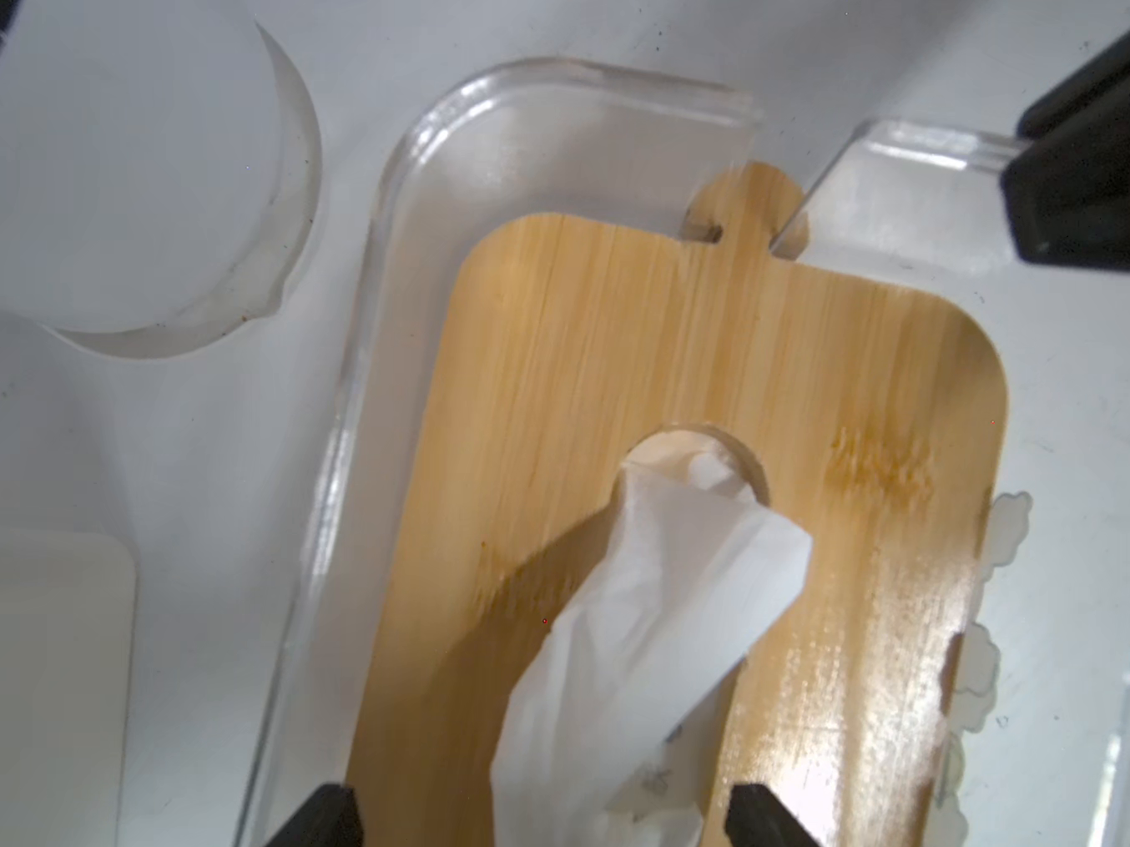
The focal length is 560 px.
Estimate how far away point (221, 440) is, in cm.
19.9
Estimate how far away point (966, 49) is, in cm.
18.4
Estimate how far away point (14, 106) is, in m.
0.100
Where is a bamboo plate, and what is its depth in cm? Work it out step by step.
Location: (612, 331)
Opposite edges: (396, 549), (952, 663)
Size in the image = √((952 - 396)² + (663 - 549)²) = 568 px
Actual size ≈ 10.3 cm
Depth = focal length × actual size / size in the image = 560 × 10.3 / 568 = 10.2 cm
